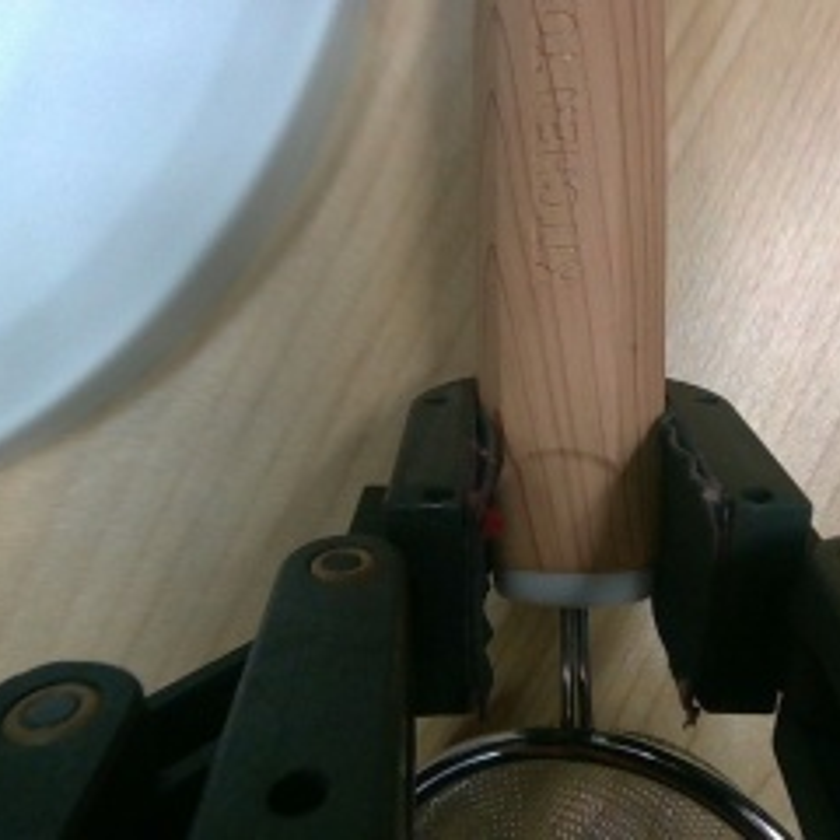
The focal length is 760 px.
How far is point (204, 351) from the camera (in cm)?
11.7
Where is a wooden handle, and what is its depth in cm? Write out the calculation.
Pixel: (568, 50)
Edge pixels: (484, 302), (663, 302)
Apparent size = 663 - 484 = 179 px
Physical size ≈ 2.1 cm
Depth = focal length · physical size / apparent size = 760 · 2.1 / 179 = 8.9 cm
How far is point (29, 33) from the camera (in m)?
0.106
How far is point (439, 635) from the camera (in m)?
0.077
